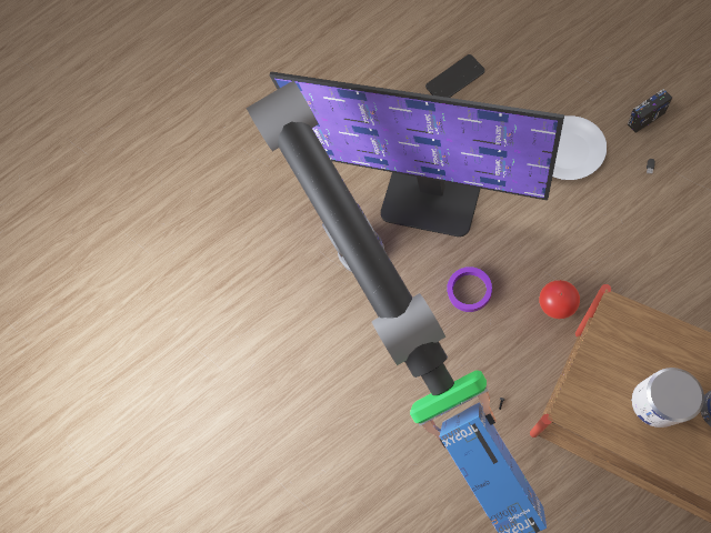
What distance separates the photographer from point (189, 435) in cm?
146.9

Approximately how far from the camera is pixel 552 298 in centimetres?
132.4

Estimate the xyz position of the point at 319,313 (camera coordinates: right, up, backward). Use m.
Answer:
(-0.085, -0.111, -1.497)

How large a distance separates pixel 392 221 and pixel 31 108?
3.767 feet

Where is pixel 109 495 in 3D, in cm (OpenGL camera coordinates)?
(-56.1, -52.3, -146.3)

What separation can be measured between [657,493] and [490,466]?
46.4 cm

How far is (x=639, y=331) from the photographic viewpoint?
1004mm

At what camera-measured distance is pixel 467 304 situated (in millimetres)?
1407

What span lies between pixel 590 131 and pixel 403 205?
47.1 centimetres

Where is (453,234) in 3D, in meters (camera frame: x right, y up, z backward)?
(0.230, 0.074, -1.481)

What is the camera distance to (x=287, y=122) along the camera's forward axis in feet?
3.374

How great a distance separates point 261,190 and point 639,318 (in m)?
0.973

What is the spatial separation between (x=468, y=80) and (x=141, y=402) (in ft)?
3.686

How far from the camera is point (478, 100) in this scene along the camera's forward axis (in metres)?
1.587

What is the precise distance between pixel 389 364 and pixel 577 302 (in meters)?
0.427

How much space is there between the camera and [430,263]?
1479 millimetres

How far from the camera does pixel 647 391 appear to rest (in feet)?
2.875

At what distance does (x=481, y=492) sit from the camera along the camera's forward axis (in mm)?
990
